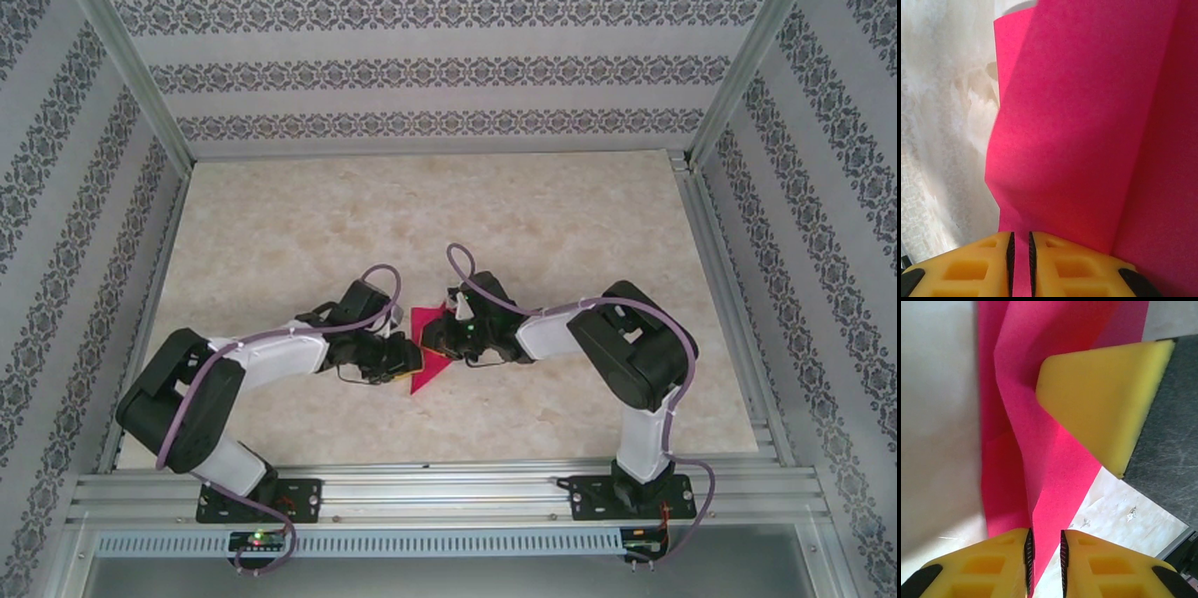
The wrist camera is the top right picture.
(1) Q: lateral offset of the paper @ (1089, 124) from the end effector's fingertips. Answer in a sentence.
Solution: The side offset from the fingertips to the paper @ (1089, 124) works out to 1.9cm right.
